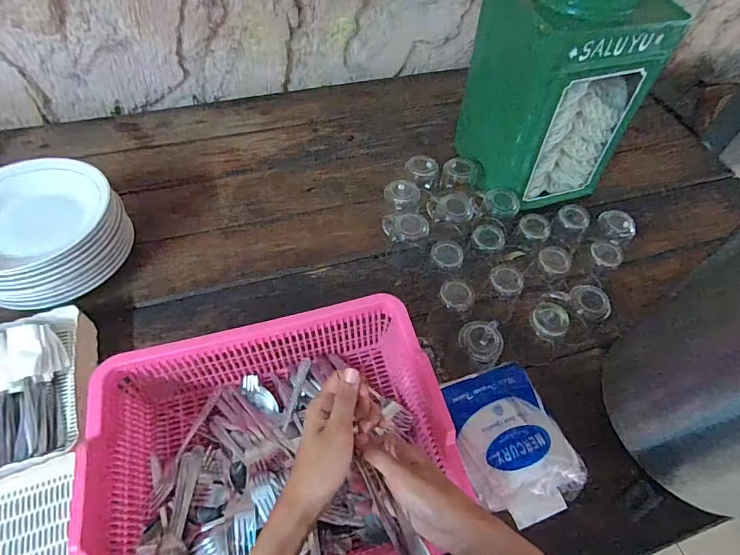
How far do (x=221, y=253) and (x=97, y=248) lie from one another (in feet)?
0.591

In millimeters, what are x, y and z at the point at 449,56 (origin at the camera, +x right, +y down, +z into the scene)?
(212, -582, 1131)

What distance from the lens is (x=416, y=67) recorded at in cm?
114.2

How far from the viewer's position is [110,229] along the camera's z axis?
711mm

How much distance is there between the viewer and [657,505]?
51.7cm

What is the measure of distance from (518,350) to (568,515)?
0.792 ft

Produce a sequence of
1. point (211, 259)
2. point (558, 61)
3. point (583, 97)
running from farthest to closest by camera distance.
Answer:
1. point (211, 259)
2. point (583, 97)
3. point (558, 61)

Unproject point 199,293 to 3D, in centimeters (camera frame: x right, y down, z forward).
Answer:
(-27.7, 2.6, 73.2)

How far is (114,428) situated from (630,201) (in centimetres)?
96.8

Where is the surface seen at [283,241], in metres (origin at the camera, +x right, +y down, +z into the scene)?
(-0.153, -0.065, 0.796)

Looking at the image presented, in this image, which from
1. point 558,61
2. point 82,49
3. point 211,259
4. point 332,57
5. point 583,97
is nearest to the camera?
point 558,61

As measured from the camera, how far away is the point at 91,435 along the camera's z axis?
486 mm

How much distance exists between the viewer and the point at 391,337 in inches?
24.35

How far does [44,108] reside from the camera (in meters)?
0.987

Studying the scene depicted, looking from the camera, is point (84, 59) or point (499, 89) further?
point (84, 59)

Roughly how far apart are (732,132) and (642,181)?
225mm

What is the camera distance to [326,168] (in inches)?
35.62

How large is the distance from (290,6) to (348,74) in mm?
216

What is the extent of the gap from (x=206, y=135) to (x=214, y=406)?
63.1 cm

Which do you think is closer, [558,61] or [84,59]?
[558,61]

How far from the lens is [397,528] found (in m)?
0.383

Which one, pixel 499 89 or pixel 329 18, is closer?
pixel 499 89

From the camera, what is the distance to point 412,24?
104.0 centimetres
